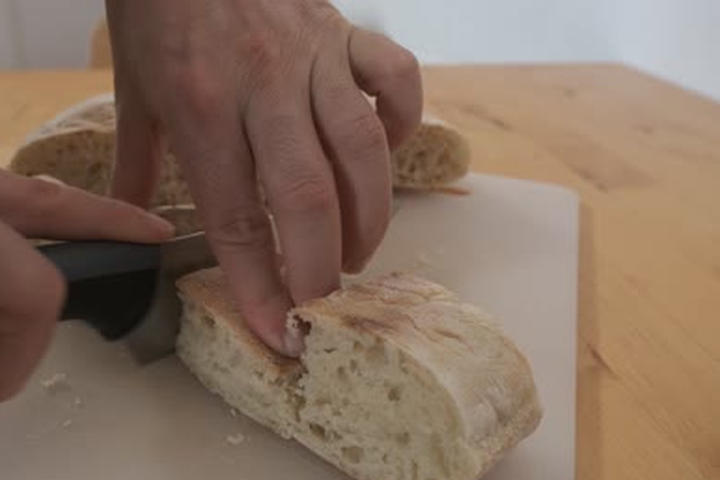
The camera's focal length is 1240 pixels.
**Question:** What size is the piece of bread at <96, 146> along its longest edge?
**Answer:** 229 mm

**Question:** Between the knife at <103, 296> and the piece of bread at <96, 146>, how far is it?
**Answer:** 187 mm

